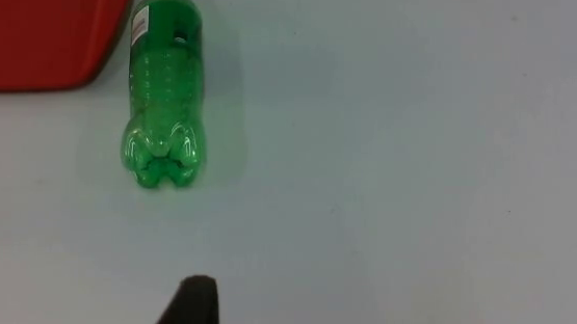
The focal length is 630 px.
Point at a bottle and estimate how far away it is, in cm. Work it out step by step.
Position in the image: (164, 135)
Edges: (129, 73), (202, 73)
Span in the image = 202 - 129 = 73 px
True span ≈ 5.7 cm
Distance = focal length * true span / span in the image = 630 * 5.7 / 73 = 49.2 cm
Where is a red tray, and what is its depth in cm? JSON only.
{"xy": [19, 0], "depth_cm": 62.4}
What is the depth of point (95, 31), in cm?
58.7
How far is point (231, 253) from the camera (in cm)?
44.2
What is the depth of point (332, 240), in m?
0.447
